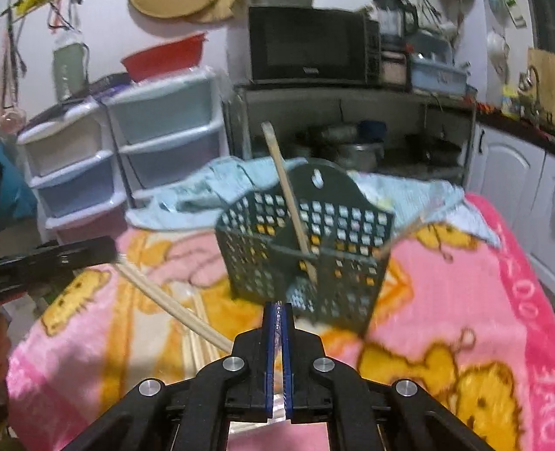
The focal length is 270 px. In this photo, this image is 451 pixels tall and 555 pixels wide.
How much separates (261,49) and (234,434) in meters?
0.842

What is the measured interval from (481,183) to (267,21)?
1266mm

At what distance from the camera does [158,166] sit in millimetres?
776

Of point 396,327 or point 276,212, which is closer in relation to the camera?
point 396,327

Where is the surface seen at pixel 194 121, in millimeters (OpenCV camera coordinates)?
(-247, -316, 736)

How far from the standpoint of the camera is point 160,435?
0.165 ft

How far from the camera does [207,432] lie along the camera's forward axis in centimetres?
4.7

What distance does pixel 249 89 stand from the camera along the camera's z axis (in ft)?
2.454

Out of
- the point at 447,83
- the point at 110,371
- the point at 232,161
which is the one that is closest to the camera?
the point at 110,371

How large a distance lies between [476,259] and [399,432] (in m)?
0.422

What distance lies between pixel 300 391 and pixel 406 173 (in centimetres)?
117.9

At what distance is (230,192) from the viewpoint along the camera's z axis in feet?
1.760

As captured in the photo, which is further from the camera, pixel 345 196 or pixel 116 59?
pixel 116 59

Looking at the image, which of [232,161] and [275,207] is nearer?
[275,207]

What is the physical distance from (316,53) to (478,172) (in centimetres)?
105.2

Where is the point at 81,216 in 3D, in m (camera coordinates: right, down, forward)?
(-0.653, -0.044, 0.719)

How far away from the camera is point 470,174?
45.78 inches

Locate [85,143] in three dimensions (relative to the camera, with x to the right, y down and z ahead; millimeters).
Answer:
(-598, -272, 651)

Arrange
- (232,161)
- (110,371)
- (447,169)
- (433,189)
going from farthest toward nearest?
(447,169) > (232,161) > (433,189) > (110,371)

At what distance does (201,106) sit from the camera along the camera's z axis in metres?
0.725

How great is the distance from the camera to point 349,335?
10.62 inches

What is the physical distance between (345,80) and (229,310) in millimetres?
785

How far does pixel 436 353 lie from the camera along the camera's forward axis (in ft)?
0.747
